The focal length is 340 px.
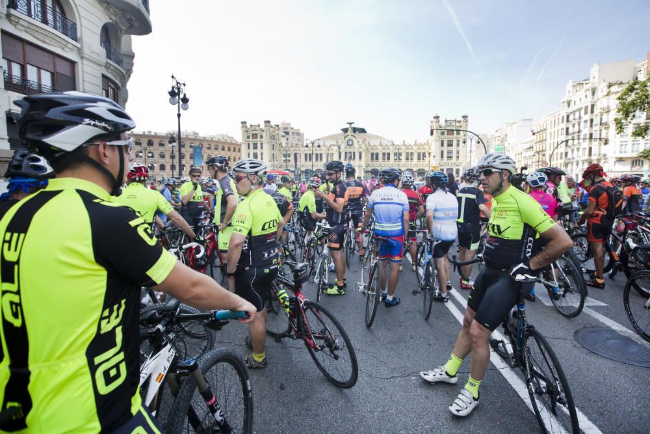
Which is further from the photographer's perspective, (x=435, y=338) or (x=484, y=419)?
(x=435, y=338)

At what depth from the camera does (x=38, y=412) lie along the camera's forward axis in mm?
1186

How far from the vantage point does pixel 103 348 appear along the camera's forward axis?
1.31m

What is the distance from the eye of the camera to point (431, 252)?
6.02m

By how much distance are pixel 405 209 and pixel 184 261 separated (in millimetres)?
4363

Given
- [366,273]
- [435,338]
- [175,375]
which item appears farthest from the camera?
[366,273]

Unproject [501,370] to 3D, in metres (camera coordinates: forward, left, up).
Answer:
(3.84, -2.01, -1.75)

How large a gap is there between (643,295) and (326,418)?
4920 mm

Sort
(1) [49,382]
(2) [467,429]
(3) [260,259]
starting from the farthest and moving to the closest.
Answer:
1. (3) [260,259]
2. (2) [467,429]
3. (1) [49,382]

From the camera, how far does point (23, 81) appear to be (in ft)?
47.9

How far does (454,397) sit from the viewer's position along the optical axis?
11.2ft

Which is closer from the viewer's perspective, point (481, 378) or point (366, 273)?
point (481, 378)

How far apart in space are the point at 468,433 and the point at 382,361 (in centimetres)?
131

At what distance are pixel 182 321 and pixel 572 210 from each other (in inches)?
375

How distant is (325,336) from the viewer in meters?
3.77

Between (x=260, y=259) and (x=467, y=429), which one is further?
(x=260, y=259)

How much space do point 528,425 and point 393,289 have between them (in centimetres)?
296

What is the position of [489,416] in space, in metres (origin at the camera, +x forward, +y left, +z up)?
(3.12, -1.52, -1.85)

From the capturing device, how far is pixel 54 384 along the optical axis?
1.19 m

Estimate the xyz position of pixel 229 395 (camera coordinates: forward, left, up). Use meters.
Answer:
(2.59, 0.73, -1.37)

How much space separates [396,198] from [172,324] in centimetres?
425

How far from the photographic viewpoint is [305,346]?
4414 millimetres

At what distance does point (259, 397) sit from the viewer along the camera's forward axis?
3.47 meters
